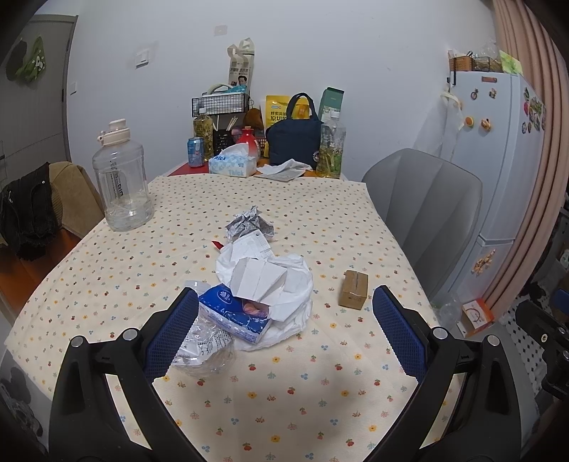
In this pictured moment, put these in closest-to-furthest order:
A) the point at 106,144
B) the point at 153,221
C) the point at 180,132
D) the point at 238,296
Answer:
the point at 238,296 → the point at 106,144 → the point at 153,221 → the point at 180,132

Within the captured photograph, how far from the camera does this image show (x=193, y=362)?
17.8cm

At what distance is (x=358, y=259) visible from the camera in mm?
351

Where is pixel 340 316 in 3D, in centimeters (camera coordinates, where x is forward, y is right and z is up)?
(25.0, 7.0, -11.1)

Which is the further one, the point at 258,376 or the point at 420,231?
the point at 420,231

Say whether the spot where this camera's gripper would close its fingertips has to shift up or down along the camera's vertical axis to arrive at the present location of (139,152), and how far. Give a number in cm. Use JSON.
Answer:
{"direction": "up", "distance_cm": 18.8}

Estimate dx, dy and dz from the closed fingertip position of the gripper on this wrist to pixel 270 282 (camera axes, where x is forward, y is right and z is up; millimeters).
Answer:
(94, -15, -23)

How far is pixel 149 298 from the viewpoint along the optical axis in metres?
0.24

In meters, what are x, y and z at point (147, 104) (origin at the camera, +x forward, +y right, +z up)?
(0.913, -0.771, 0.697)

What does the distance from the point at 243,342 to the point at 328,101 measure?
1.03 metres

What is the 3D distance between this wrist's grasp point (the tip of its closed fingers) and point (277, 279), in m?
0.10

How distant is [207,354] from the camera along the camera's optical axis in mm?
175

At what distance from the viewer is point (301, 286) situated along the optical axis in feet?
0.77

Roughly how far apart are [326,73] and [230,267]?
1049 mm

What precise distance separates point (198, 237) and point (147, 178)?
106.4cm

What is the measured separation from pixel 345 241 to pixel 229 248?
0.691 feet

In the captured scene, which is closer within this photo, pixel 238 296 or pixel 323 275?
pixel 238 296

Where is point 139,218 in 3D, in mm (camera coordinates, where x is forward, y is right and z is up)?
(393, -307, 19)

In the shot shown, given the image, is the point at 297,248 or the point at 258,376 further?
the point at 297,248

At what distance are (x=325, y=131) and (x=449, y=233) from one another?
0.50 meters

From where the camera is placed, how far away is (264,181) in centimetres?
64.6

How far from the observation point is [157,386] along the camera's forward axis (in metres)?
0.15

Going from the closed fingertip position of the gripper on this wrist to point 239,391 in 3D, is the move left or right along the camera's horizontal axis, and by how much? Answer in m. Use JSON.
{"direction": "left", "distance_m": 0.042}

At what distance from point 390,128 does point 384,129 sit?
0.04 meters

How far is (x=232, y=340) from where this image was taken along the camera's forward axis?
0.21 metres

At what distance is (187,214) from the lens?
1.478 feet

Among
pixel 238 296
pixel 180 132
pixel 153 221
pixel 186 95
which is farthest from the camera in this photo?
pixel 180 132
